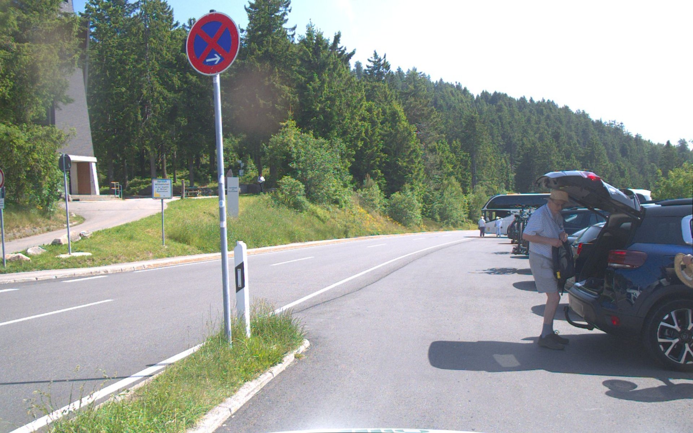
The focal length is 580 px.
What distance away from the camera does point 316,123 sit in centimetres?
5622

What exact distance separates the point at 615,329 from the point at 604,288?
1.72 feet

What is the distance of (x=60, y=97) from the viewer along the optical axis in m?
28.3

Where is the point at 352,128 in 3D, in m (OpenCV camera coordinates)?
(-0.01, -8.49, 61.38)

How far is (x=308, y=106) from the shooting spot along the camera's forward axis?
55296 mm

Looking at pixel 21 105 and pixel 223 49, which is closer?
pixel 223 49

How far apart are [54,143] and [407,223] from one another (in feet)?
159

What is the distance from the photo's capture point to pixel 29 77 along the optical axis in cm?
2464

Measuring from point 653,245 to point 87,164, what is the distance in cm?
4587

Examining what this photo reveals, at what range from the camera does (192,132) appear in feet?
208

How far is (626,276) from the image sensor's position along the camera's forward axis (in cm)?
589

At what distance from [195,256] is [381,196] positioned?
49.9 meters

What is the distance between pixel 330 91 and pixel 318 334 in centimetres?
5235

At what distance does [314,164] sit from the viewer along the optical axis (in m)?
47.9

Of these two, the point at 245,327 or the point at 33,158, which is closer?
the point at 245,327

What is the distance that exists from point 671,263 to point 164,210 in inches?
1292

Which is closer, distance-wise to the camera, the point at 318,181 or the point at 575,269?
the point at 575,269

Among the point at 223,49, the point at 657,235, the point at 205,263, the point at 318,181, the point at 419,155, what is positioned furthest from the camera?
the point at 419,155

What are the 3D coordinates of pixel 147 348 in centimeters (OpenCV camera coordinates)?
(-233, 147, 664)

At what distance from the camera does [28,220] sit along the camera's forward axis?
2603 centimetres

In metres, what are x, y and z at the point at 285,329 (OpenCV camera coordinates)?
(-0.73, 1.21, 6.37)

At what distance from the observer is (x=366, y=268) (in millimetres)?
16434

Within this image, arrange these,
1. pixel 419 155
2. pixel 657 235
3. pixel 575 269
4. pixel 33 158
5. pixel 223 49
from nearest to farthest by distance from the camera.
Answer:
pixel 223 49 < pixel 657 235 < pixel 575 269 < pixel 33 158 < pixel 419 155
